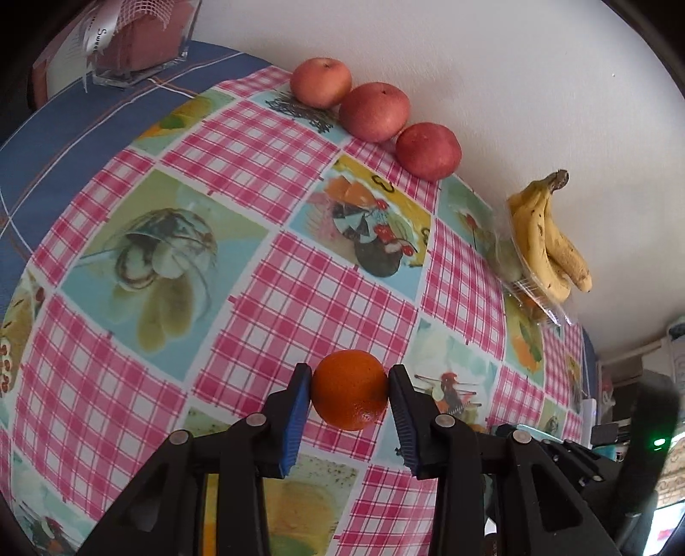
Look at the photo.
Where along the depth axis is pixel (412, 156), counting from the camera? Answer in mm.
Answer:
It's 254mm away.
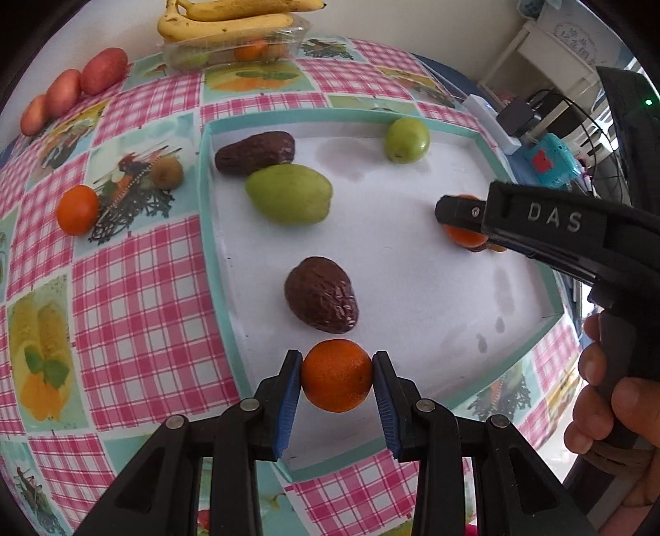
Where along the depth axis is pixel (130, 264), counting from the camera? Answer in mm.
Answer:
It's 129mm away.
